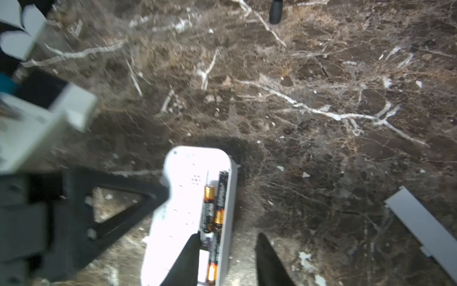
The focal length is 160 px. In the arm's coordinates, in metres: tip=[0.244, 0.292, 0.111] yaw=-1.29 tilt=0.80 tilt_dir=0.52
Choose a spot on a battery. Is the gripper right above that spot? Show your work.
Battery: at (208, 201)
Going straight down, the gripper lands at: (247, 220)
Gap right in the image ≈ -0.031 m
Gap up in the image ≈ 0.019 m
Image right, in the arm's axes = (cos(yaw), sin(yaw)) = (cos(-1.29), sin(-1.29)) = (0.277, -0.961)
Image up, in the arm's axes = (-sin(yaw), cos(yaw)) = (0.961, 0.277)
Move = gap right × image right + gap up × image up = -0.031 × (0.277, -0.961) + 0.019 × (0.961, 0.277) = (0.010, 0.035) m
Target = tip + move = (0.244, 0.292) + (0.010, 0.035) = (0.254, 0.327) m
Distance to move = √(0.010² + 0.035²) = 0.036 m
Lined up (within 0.02 m)? 0.036 ≥ 0.02, so no
